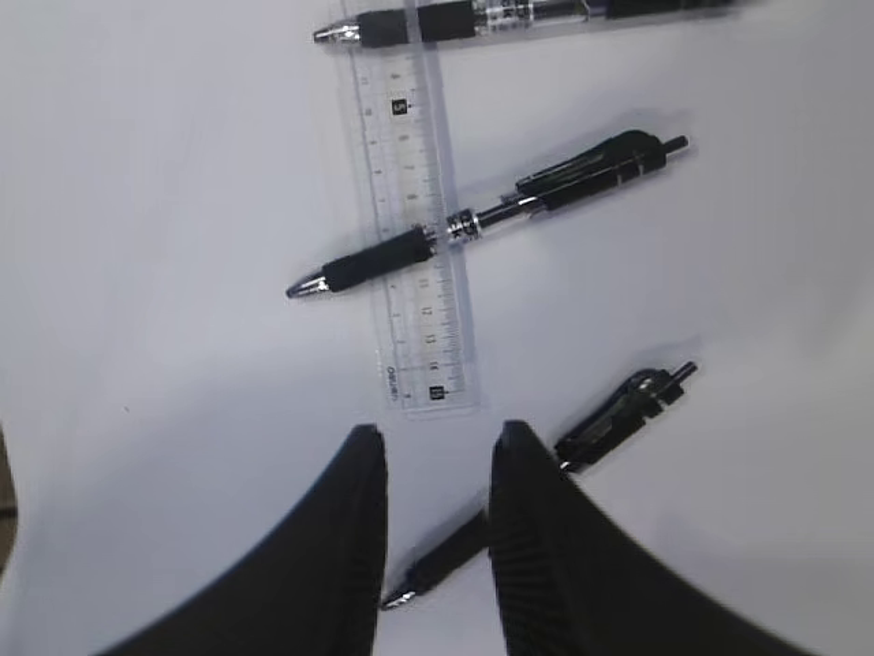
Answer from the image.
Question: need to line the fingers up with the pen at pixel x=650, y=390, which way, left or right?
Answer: Right

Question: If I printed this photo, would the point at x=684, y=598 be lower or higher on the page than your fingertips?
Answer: Lower

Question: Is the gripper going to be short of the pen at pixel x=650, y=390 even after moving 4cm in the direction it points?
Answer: Yes

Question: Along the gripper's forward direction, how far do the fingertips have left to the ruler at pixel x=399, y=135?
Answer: About 139mm

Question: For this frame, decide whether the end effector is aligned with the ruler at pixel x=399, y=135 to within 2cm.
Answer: No

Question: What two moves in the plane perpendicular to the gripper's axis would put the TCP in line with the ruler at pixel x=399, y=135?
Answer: Left: 9mm, up: 29mm

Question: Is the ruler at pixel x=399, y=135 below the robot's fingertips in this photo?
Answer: No

